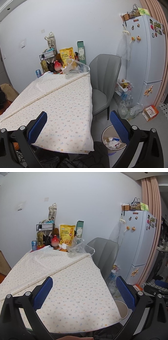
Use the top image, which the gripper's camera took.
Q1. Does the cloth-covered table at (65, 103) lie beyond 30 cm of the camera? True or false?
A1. True.

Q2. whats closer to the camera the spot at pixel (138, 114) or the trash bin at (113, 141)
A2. The trash bin at (113, 141).

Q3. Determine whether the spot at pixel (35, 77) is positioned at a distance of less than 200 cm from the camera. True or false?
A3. True.

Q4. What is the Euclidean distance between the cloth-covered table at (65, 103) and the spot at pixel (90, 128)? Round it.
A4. 21 cm.

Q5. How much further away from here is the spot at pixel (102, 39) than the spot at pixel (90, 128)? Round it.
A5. 76 cm.

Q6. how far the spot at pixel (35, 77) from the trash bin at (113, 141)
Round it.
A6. 164 cm.

